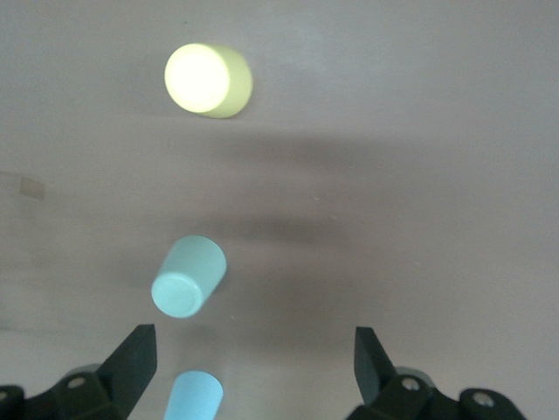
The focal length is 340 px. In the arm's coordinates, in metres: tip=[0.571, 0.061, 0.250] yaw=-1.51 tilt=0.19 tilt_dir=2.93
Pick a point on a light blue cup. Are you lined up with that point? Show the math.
Light blue cup: pixel (193, 270)
Spot straight below the gripper: (281, 198)
Gap right in the image ≈ -0.095 m
Gap up in the image ≈ -0.065 m
Image right, in the arm's axes = (cos(yaw), sin(yaw)) = (cos(-1.51), sin(-1.51)) = (0.061, -0.998)
Image up, in the arm's axes = (-sin(yaw), cos(yaw)) = (0.998, 0.061)
Move = gap right · image right + gap up · image up = -0.095 · (0.061, -0.998) + (-0.065) · (0.998, 0.061) = (-0.071, 0.091) m
New position = tip + move = (0.571, 0.061) + (-0.071, 0.091) = (0.500, 0.152) m
Distance to move = √((-0.071)² + 0.091²) = 0.115 m
Lined up (within 0.02 m)? 0.115 ≥ 0.02, so no
